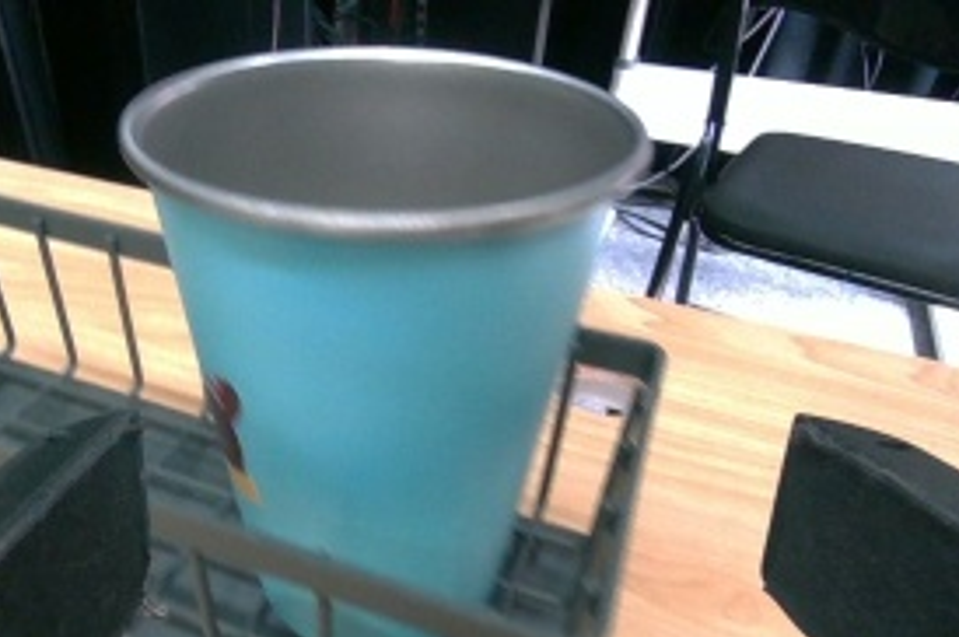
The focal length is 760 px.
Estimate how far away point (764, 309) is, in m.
1.586
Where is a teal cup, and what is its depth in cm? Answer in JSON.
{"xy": [383, 183], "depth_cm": 16.8}
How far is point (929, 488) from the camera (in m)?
0.070
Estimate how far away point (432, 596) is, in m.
0.119
